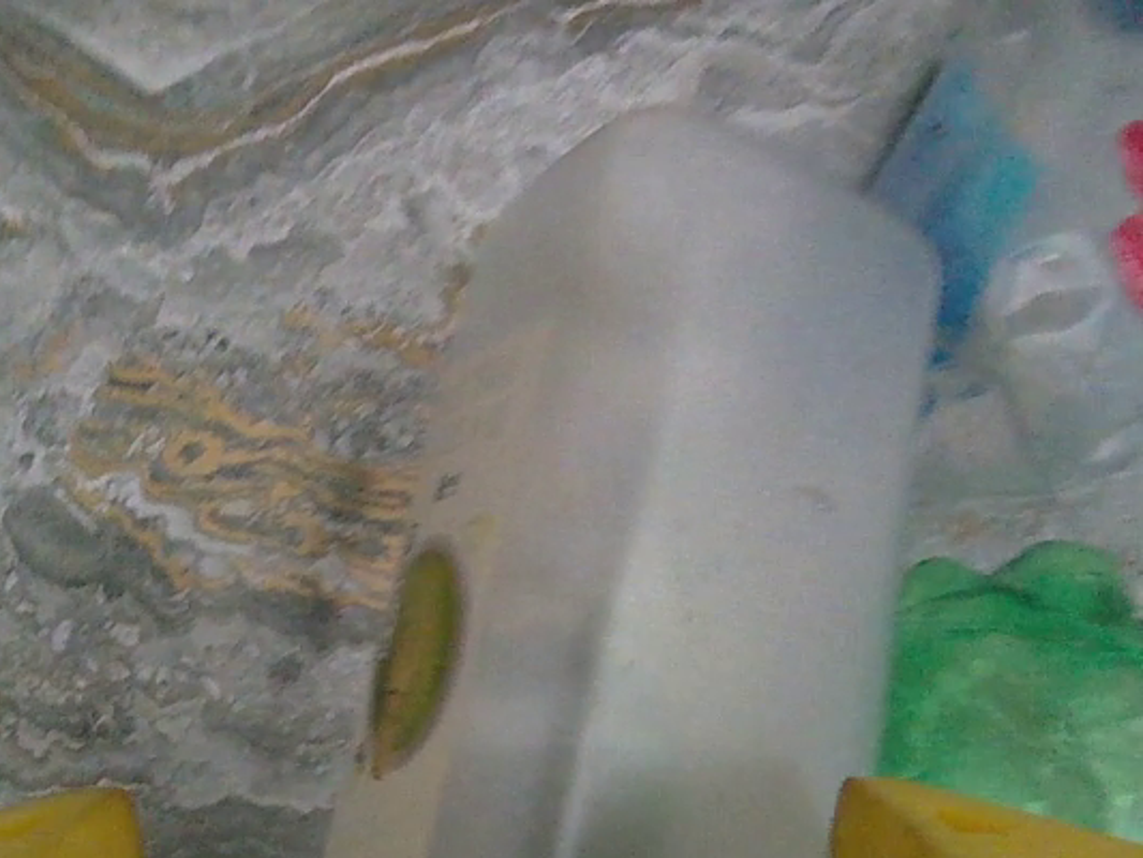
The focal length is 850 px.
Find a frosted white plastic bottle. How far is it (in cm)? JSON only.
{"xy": [668, 470], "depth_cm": 9.4}
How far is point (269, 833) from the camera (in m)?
0.124
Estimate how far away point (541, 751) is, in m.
0.087
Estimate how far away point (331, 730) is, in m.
0.130
